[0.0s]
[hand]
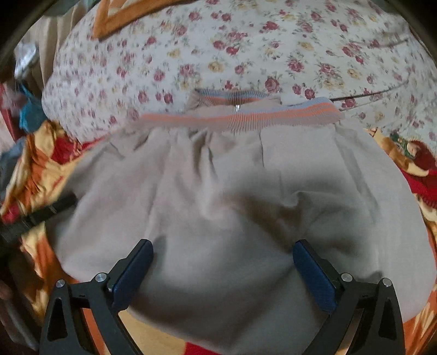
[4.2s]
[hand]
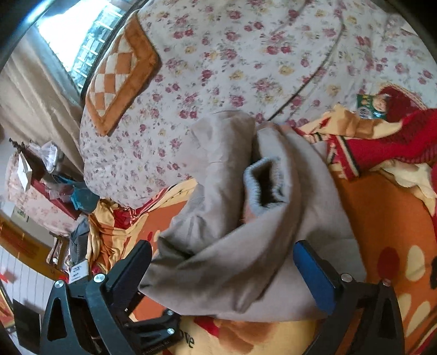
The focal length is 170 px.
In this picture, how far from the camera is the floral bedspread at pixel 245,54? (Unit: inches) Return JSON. {"value_in": 10.2}
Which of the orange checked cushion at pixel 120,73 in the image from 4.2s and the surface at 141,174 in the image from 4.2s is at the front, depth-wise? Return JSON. {"value": "orange checked cushion at pixel 120,73 in the image from 4.2s"}
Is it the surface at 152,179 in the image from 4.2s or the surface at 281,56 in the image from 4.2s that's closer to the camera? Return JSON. {"value": "surface at 281,56 in the image from 4.2s"}
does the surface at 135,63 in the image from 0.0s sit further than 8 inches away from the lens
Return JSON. {"value": true}
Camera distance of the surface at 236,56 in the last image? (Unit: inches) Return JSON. {"value_in": 10.6}
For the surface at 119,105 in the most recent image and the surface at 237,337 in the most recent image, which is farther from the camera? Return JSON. {"value": "surface at 119,105 in the most recent image"}
